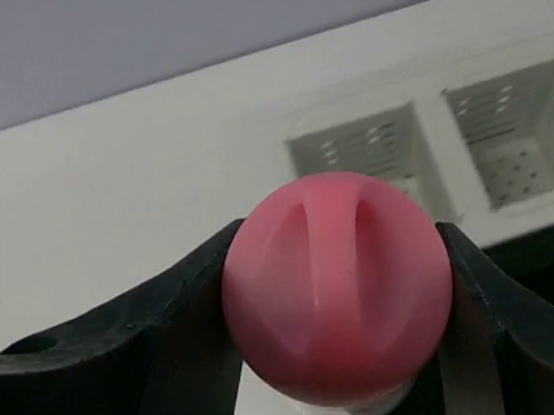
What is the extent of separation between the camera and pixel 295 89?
49.5 cm

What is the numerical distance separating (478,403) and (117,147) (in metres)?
0.458

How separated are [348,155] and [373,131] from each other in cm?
2.4

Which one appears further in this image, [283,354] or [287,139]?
[287,139]

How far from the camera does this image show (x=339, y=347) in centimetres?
9.9

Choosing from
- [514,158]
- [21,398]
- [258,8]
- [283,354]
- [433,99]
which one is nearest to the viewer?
[21,398]

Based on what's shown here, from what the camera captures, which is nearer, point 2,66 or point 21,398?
point 21,398

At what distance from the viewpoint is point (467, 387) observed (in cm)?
9.6

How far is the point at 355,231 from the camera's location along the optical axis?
10.4 cm

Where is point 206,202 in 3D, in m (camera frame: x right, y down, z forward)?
(-0.052, -0.005, 0.479)

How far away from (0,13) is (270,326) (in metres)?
0.398

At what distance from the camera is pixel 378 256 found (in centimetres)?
10.6

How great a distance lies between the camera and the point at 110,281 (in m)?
0.474

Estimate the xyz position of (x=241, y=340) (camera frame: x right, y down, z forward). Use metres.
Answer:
(-0.006, 0.023, 0.109)

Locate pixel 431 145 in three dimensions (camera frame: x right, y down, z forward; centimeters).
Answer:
(8.3, -3.3, 32.0)

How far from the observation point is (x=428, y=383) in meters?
0.383

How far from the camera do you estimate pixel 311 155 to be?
35.6 centimetres

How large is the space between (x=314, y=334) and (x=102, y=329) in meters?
0.032

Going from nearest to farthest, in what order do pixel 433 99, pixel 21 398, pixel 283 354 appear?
pixel 21 398 → pixel 283 354 → pixel 433 99

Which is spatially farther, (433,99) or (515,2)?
(515,2)

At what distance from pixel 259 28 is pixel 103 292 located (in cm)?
23.3

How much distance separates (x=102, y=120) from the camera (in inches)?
20.57

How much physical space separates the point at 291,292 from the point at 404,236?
2.3cm
